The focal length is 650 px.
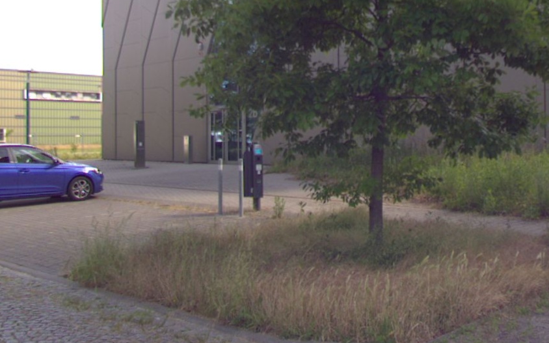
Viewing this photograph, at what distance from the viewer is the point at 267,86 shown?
6.50 metres

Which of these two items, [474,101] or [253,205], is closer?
[474,101]

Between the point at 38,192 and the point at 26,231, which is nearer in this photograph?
the point at 26,231

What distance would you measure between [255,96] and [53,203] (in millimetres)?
10931

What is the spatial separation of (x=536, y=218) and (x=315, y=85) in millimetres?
5950

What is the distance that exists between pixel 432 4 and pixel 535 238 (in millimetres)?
3837

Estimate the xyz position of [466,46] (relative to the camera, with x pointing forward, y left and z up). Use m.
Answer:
(6.76, -2.08, 1.30)

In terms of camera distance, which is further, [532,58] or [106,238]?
[106,238]

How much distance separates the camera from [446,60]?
20.1 ft

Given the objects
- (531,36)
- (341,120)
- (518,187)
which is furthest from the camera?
(518,187)

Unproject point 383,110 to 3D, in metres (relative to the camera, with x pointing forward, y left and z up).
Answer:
(7.74, -1.33, 0.72)

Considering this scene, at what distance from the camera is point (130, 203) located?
16219 mm

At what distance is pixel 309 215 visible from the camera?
36.7ft

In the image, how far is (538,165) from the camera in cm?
1407

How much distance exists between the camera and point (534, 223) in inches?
415

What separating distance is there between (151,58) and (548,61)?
29.5 m

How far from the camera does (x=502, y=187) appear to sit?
12409 millimetres

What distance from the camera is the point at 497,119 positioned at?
317 inches

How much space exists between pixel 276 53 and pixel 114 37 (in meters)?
30.8

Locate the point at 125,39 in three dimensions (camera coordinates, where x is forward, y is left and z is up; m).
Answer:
(35.35, 7.85, 6.92)

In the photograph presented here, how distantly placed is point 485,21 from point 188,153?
995 inches

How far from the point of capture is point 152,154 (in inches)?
1325

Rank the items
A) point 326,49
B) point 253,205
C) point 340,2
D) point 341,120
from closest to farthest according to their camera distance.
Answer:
1. point 340,2
2. point 341,120
3. point 326,49
4. point 253,205
